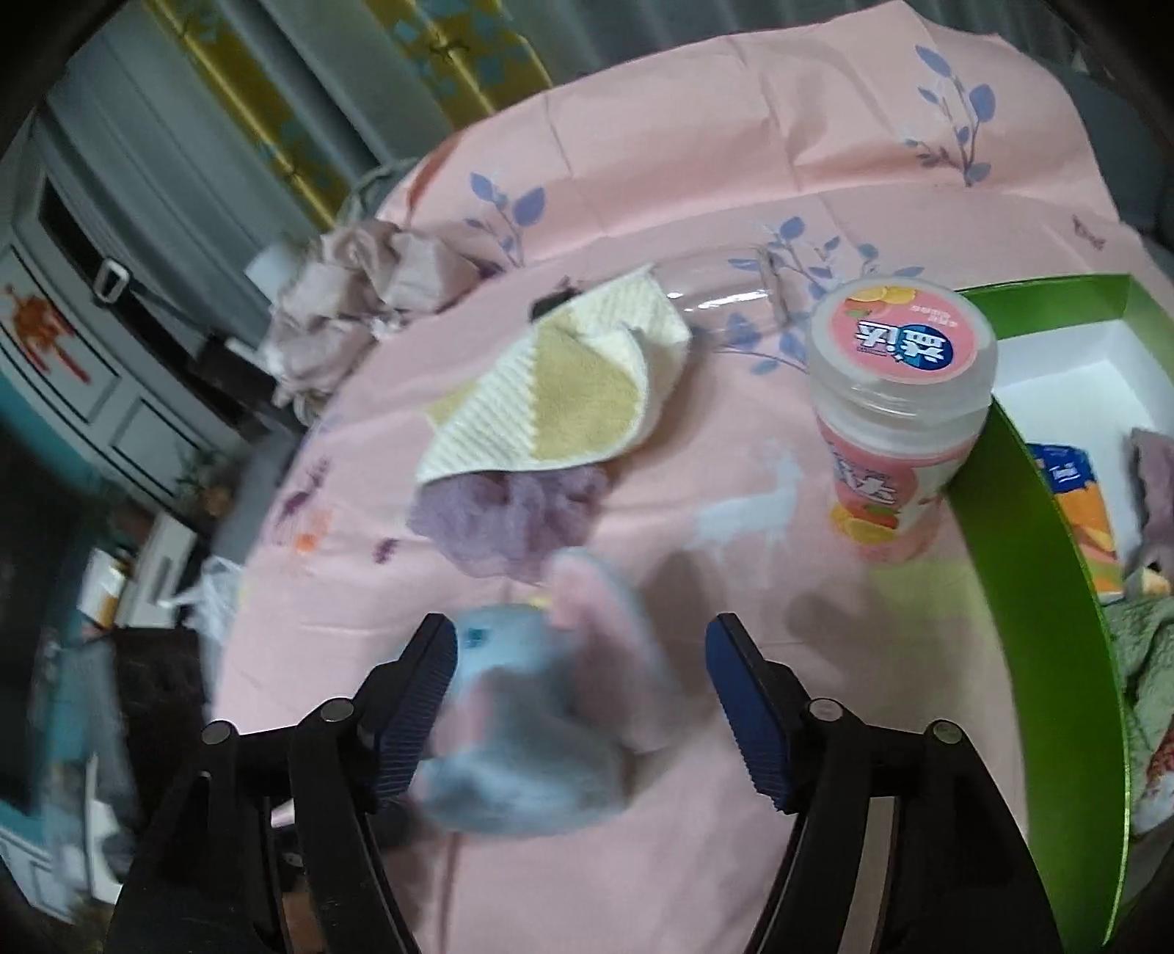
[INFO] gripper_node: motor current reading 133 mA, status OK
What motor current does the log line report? The log line reports a motor current of 133 mA.
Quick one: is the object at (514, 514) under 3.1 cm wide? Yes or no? no
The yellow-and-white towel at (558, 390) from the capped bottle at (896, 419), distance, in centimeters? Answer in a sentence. Measured point to point, the yellow-and-white towel at (558, 390) and the capped bottle at (896, 419) are 16.6 cm apart.
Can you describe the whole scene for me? A black two-fingered gripper with dark blue ridged pads reaches over a surface covered in a printed pink cloth. A soft toy, a folded cloth, a purple puff and a lidded tub are spread out on it, with an open green box at the right. Grey and yellow curtains hang behind, and a white door with a red decoration is at the left.
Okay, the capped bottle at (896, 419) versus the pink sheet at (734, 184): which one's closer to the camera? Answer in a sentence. Of the capped bottle at (896, 419) and the pink sheet at (734, 184), the lower depth value goes to the capped bottle.
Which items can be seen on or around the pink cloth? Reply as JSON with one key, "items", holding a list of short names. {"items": ["plush toy", "yellow and white cloth", "purple mesh puff", "clear plastic container", "plastic tub with a lid", "green box", "crumpled pale fabric"]}
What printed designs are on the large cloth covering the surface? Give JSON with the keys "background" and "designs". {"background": "pink", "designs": ["blue leafy sprigs", "pale deer"]}
